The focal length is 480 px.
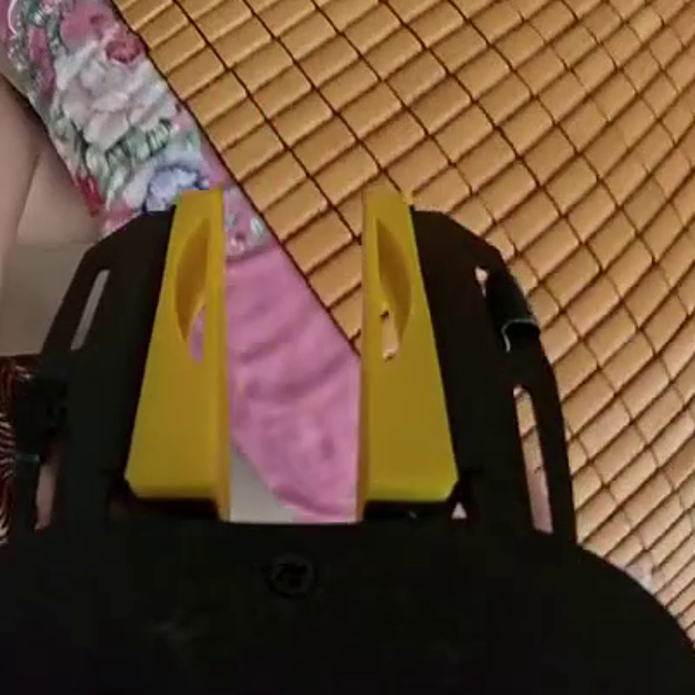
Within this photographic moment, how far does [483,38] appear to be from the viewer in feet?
0.958

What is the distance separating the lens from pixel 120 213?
312 mm

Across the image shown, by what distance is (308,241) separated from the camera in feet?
0.996

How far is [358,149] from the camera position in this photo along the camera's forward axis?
0.979 ft

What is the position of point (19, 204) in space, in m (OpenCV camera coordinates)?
(-0.255, -0.096, 0.311)

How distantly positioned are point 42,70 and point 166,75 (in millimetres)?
122

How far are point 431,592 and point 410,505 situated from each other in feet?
0.054

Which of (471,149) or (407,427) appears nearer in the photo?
(407,427)

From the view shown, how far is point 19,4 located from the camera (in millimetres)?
284

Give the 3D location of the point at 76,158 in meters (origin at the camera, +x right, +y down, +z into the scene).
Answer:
(-0.207, -0.134, 0.310)

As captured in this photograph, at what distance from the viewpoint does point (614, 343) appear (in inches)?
12.57

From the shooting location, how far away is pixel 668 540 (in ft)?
1.103

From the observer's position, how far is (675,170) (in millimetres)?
311

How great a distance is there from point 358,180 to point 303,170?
0.037 m

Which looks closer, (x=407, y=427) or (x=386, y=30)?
(x=407, y=427)

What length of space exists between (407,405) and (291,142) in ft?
0.871

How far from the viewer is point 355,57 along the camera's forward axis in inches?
11.45

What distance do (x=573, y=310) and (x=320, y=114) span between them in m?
0.217

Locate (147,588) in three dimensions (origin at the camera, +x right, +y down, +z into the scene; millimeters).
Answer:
(-21, 29, 51)

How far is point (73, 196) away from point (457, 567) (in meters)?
0.411

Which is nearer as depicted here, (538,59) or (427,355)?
(427,355)
